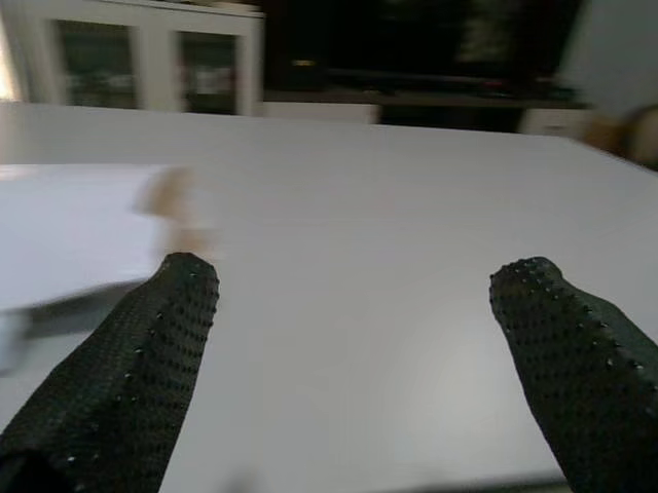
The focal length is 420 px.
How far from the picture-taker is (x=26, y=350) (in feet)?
0.738

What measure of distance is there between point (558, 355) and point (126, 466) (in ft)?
0.245

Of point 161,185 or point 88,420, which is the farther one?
point 161,185

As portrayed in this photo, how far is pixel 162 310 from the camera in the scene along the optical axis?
0.237ft

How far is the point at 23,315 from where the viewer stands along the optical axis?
245 mm

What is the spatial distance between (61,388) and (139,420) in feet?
0.040

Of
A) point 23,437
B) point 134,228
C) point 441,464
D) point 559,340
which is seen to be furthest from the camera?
point 134,228

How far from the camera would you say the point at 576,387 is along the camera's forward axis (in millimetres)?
72

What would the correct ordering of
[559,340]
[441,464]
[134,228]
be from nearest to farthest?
1. [559,340]
2. [441,464]
3. [134,228]

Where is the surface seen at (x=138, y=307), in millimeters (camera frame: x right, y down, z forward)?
(-33, 11, 72)

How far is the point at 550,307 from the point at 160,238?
233mm

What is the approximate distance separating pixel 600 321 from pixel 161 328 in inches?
2.91

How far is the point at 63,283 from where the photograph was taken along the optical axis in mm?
217

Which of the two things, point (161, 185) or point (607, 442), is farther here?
point (161, 185)

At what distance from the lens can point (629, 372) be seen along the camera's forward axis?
0.061 m

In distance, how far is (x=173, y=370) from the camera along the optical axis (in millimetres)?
75

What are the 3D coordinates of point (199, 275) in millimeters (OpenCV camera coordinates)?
(-27, 7, 87)

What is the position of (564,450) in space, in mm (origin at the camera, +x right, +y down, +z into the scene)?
(42, 37, 74)

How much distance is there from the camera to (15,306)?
0.206 metres

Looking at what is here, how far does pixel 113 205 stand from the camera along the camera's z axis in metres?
0.280

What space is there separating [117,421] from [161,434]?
0.56 inches
